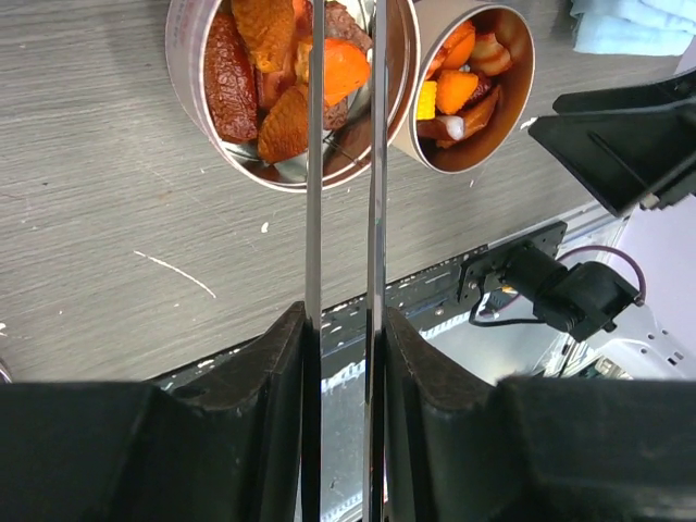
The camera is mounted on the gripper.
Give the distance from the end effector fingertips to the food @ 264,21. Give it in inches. 6.6 in
